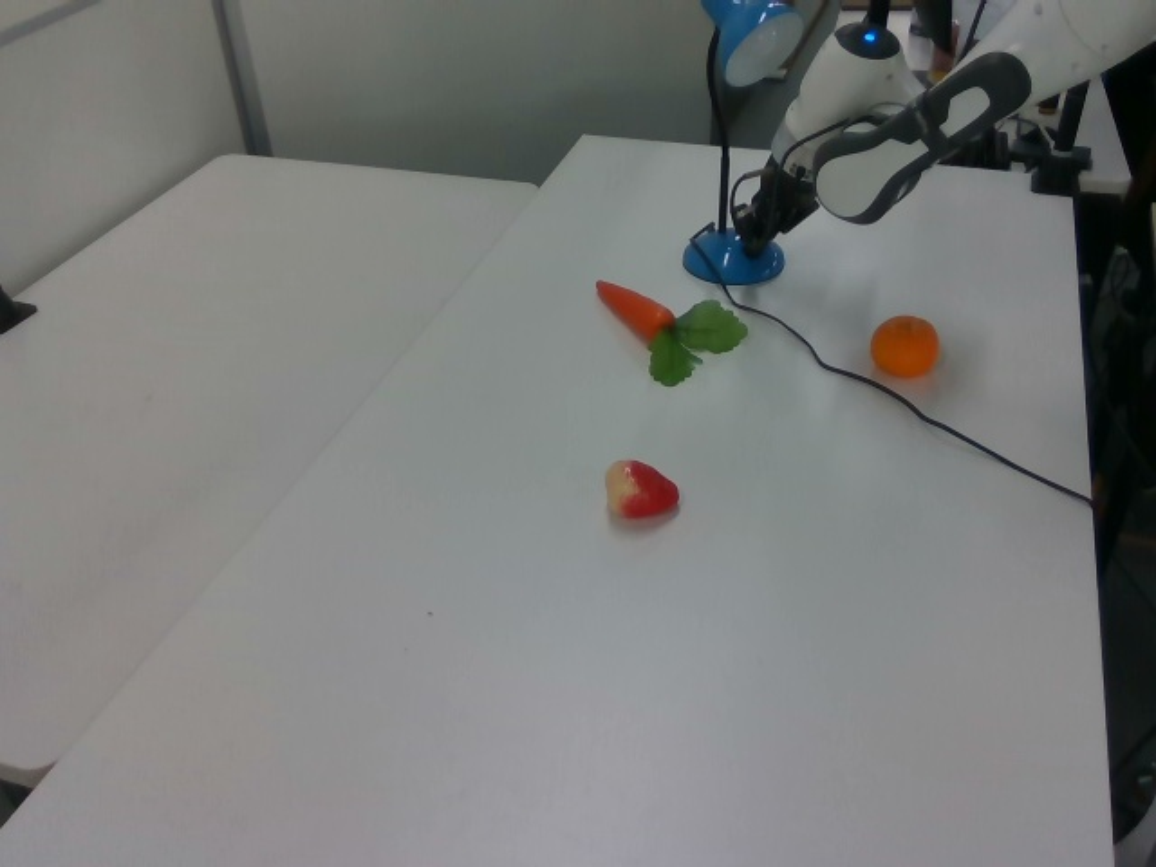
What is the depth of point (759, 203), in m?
1.362
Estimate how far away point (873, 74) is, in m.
1.160
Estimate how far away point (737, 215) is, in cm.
137.1
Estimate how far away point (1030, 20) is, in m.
0.991
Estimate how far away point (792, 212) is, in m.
1.382
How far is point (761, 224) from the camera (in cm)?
140.5
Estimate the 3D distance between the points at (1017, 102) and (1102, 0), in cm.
10.7
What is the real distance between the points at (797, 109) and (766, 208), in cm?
14.9
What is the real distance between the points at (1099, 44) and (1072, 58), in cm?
2.5
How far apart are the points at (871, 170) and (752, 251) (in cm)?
34.2
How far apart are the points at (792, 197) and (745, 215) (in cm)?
6.8
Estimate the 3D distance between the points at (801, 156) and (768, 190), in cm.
8.0
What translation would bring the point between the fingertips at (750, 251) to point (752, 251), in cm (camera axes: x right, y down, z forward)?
0.0, 0.3, -1.8
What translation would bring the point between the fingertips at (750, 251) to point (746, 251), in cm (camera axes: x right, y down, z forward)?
-0.8, 0.3, -1.9
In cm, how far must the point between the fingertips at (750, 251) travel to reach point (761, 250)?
2.1
